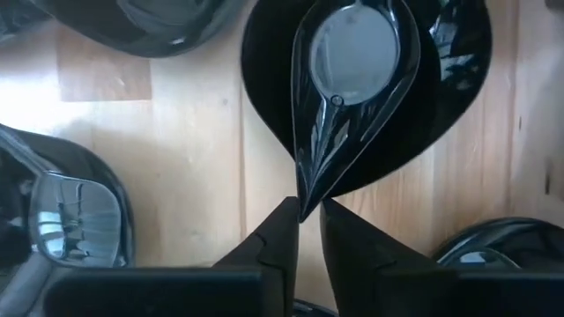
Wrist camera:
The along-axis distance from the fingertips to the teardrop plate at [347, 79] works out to 12mm.
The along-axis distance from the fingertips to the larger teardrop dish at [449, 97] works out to 12mm.
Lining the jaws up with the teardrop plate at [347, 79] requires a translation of 13mm right and 46mm up.
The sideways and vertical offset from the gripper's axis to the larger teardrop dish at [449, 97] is 52mm right and 40mm up.
